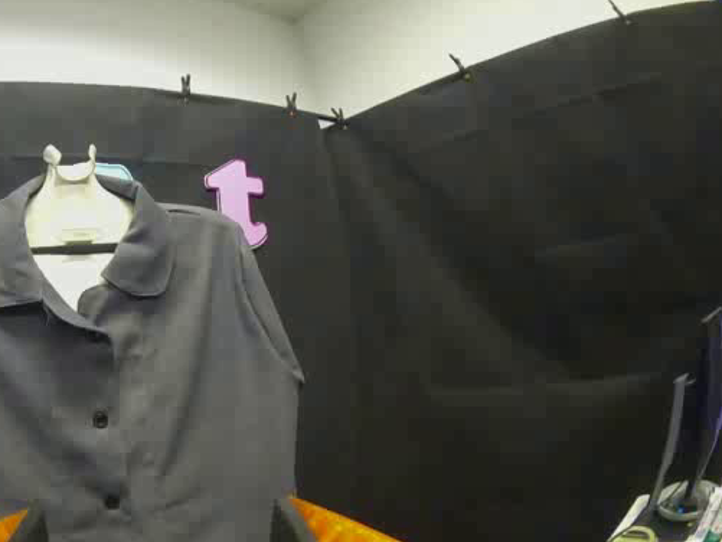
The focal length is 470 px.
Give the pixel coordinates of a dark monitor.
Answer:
[711, 404]

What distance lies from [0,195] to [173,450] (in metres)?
0.899

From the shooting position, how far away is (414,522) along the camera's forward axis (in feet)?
4.118

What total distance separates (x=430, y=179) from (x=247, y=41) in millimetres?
1163

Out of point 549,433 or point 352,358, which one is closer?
point 549,433

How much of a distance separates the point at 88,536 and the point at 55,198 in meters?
0.433

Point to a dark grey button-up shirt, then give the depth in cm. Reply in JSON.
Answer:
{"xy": [100, 418], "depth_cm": 38.5}

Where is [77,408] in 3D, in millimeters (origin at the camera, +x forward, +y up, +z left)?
(374, -153, 265)

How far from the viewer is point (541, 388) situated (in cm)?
112.8

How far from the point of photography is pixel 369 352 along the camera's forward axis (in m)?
1.455

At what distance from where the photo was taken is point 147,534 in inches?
14.82

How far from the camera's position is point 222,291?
0.522 metres

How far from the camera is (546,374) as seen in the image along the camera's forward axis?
1.127 meters

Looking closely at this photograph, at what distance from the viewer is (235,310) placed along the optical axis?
52.3 centimetres

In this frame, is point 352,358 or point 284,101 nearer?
point 352,358

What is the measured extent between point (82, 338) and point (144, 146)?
945mm

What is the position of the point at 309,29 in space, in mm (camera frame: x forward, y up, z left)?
(2134, 1398, 117)

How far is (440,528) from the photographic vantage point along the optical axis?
120.8 cm

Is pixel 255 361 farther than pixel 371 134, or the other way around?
pixel 371 134
